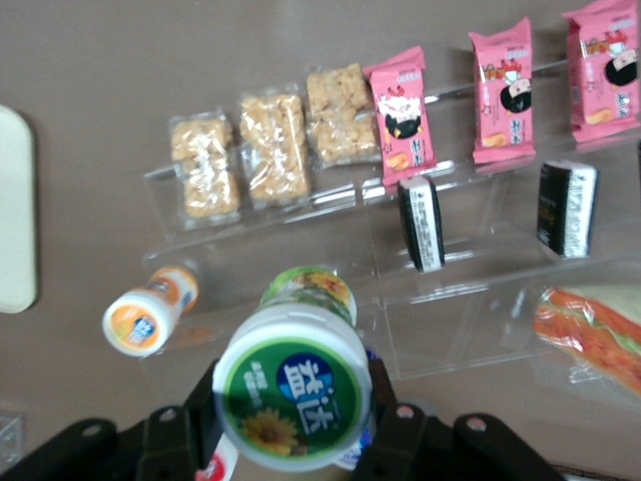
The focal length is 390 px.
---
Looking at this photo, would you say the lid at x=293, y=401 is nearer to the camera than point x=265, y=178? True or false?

True

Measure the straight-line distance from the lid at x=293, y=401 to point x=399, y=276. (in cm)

~36.6 cm

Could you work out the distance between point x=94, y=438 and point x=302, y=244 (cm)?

~38.3 cm

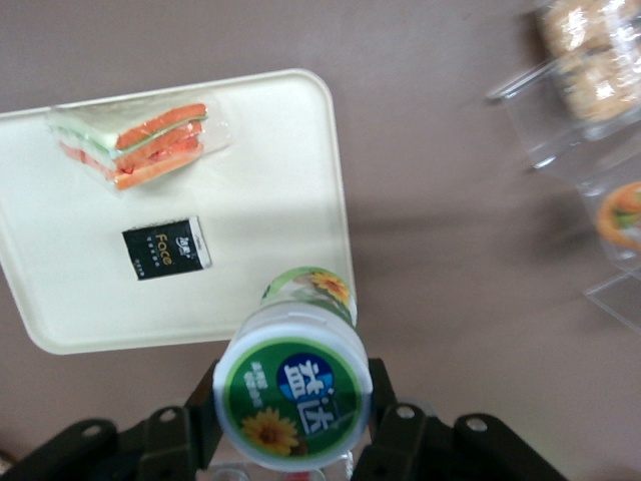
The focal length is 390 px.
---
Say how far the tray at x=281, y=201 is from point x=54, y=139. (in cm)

~23.8 cm

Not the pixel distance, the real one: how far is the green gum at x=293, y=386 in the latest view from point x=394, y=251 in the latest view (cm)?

~29.1 cm

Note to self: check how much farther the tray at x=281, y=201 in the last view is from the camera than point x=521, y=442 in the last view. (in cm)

~30.0 cm

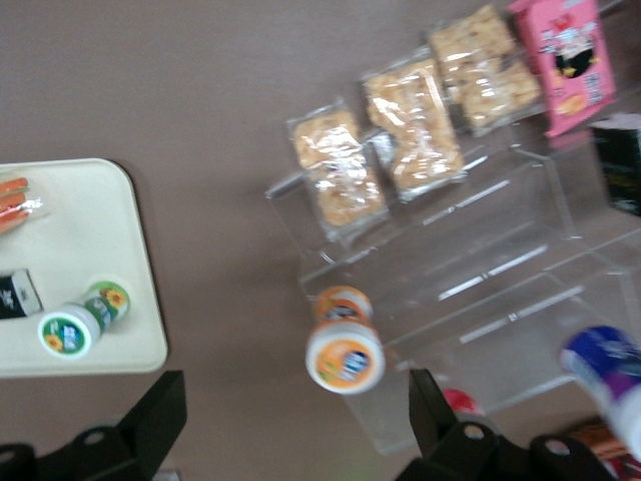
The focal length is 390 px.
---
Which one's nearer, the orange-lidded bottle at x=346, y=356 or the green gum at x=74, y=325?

The orange-lidded bottle

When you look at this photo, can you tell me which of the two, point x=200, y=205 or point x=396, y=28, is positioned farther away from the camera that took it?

Point x=200, y=205

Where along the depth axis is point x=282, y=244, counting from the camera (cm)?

~43.7 cm

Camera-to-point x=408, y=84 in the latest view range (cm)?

~33.9 cm

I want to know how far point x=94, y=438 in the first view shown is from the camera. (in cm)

~9.6 cm

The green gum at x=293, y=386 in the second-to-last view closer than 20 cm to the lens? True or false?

True

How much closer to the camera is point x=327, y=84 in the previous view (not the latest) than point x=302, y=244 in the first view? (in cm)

11.3 cm

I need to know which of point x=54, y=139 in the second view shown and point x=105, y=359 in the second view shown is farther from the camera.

Point x=105, y=359 in the second view shown

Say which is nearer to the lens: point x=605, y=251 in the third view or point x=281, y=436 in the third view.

Point x=605, y=251 in the third view

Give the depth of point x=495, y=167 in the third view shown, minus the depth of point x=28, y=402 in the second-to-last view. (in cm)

-8.2 cm

